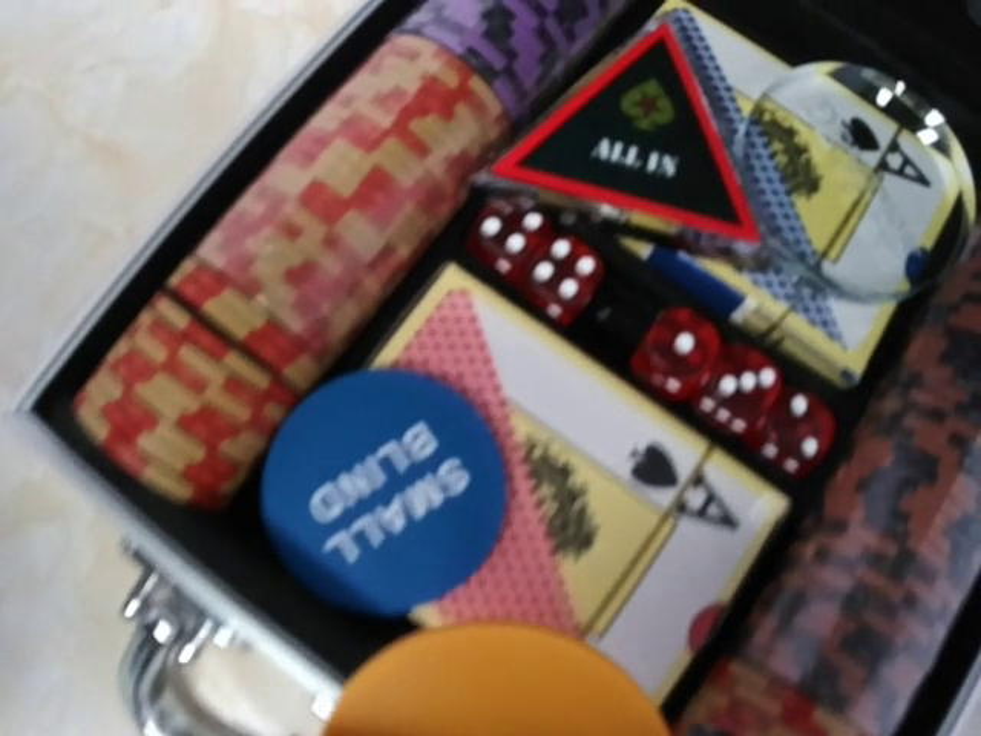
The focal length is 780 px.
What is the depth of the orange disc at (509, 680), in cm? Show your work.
Actual span ≈ 3.5 cm
Endpoints: (350, 680), (630, 680)
Apparent span = 630 - 350 = 280 px
Depth = focal length * actual span / apparent span = 780 * 3.5 / 280 = 9.8 cm
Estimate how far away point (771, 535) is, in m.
0.158
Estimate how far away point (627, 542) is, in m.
0.156
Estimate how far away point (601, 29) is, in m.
0.182
